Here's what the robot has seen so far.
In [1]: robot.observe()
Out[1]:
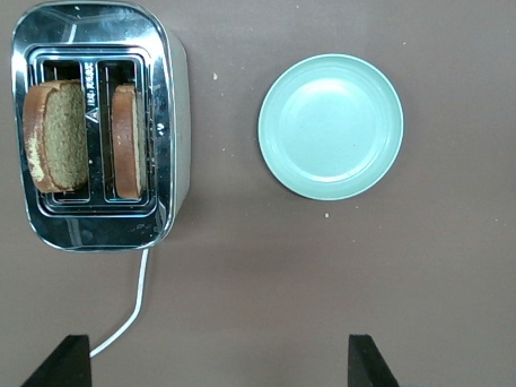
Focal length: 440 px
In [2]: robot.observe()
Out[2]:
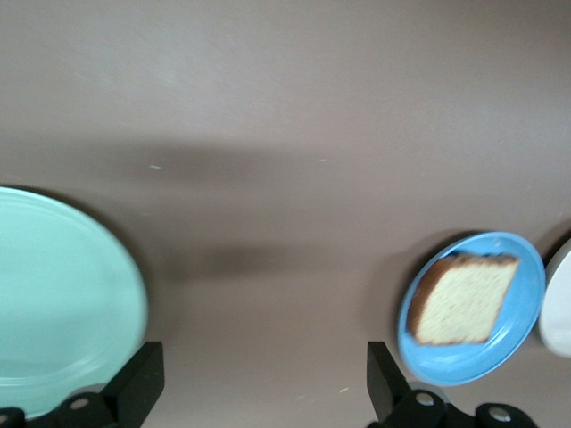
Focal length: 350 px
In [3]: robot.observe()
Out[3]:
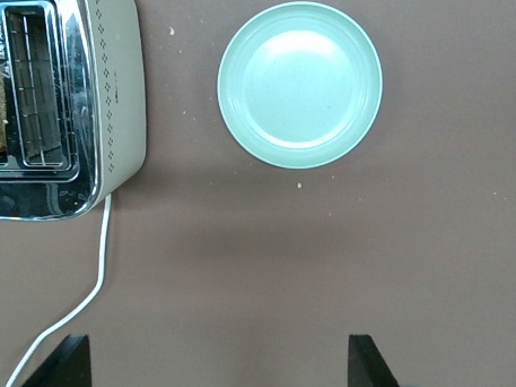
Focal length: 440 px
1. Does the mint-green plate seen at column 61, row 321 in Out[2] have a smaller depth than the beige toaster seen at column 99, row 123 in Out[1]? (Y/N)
Y.
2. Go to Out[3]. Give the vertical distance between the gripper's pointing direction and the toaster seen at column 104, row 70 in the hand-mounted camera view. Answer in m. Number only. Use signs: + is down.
-0.140
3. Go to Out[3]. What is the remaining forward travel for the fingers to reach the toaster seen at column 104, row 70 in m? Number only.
0.255
